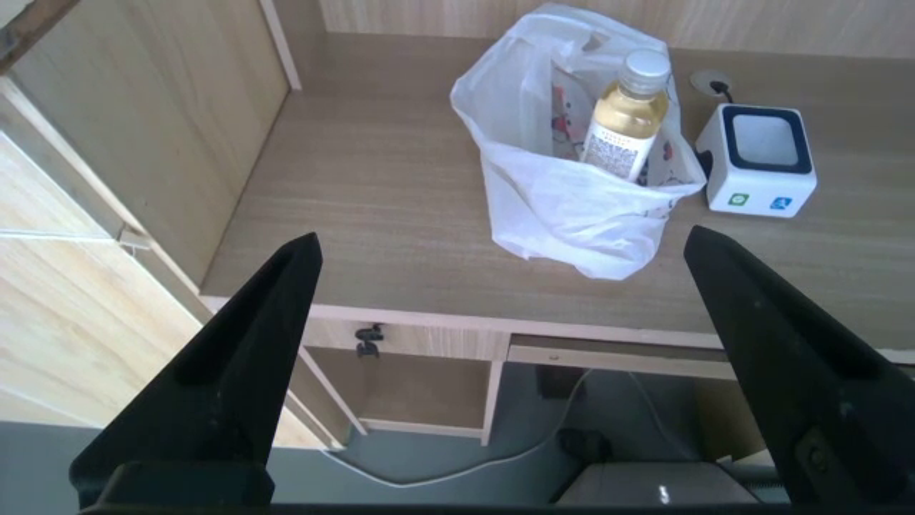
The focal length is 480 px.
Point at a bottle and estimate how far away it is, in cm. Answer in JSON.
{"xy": [631, 109], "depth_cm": 40.6}
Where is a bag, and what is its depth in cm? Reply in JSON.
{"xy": [576, 216], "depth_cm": 43.0}
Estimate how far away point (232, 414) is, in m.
0.084
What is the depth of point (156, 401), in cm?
7.8
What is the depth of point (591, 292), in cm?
46.4
